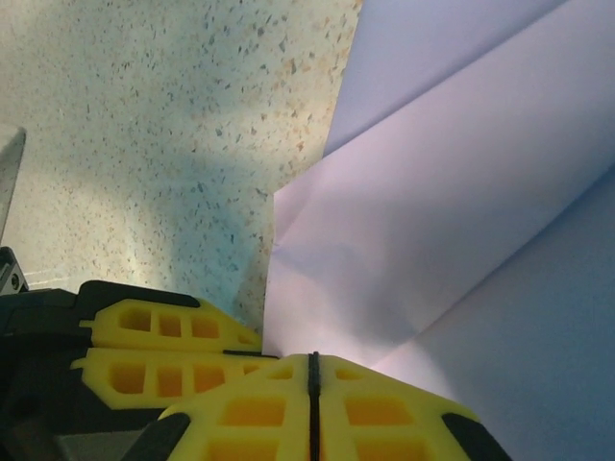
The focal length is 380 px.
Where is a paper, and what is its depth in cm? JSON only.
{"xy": [410, 213], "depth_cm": 9.7}
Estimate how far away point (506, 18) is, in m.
0.077
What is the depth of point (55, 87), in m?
0.281
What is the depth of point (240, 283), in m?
0.151
